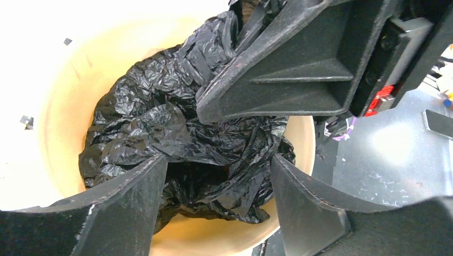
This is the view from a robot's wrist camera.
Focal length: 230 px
Operator: Relative to the hand, does the trash bag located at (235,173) fall on the left or right?
Robot: right
Operator: lateral offset of the round cream plastic bin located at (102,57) from the end effector's fingertips. Use mm. Digits only. Positive means right.
Robot: -116
Operator: Estimate how much forward motion is left before the fingertips draw level with the round cream plastic bin. Use mm. Digits only.
Robot: 120
